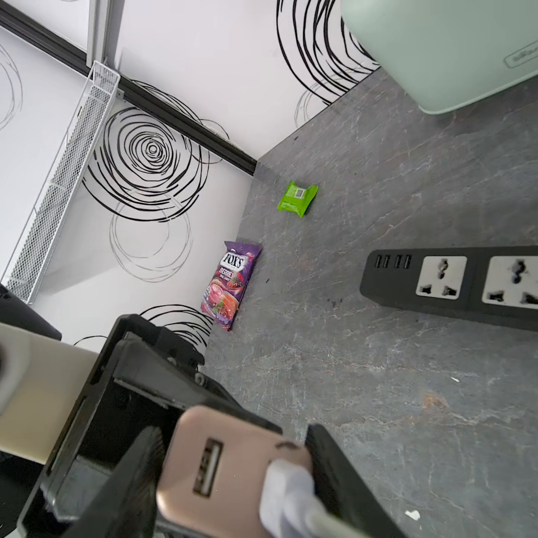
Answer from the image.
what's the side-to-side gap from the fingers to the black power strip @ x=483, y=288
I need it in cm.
18 cm right
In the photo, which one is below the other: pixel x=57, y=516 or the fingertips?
pixel x=57, y=516
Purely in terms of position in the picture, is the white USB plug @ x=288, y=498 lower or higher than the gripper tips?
lower
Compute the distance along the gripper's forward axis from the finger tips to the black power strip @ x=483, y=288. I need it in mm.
131 mm
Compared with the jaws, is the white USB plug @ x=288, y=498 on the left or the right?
right
